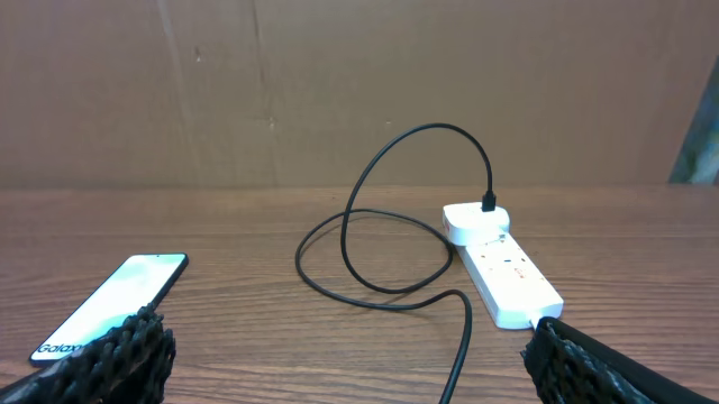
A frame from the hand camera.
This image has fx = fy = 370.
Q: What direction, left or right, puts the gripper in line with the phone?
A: left
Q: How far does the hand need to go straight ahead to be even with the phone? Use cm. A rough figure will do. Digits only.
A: 25
